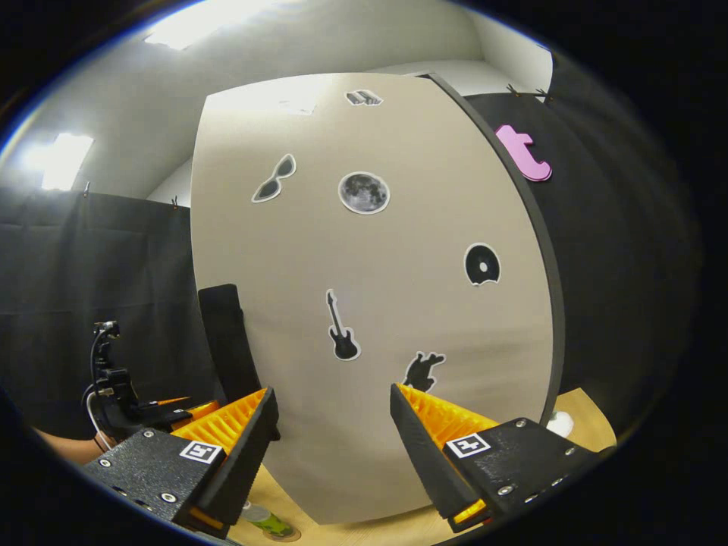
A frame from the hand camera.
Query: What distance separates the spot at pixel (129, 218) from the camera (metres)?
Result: 0.712 m
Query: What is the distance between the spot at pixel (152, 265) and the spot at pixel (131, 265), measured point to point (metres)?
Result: 0.170 m
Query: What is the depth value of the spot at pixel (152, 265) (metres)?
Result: 0.702 m
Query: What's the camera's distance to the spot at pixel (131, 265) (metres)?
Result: 0.700 m
